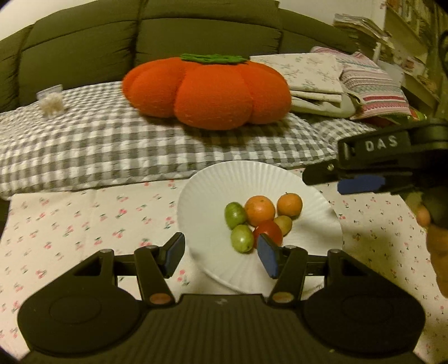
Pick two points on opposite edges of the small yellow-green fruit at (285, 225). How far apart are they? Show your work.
True size ≈ 2.5 cm
Opposite edges: (280, 215), (289, 232)
Size in pixels = √((289 - 280)² + (232 - 215)²) = 19 px
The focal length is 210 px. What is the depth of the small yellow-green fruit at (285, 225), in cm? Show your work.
Distance = focal length × true size / size in pixels = 210 × 2.5 / 19 = 27.6 cm
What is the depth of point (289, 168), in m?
0.374
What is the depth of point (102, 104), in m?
0.416
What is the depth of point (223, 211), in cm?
27.4
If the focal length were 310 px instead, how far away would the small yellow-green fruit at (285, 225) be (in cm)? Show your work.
Distance = focal length × true size / size in pixels = 310 × 2.5 / 19 = 40.8 cm
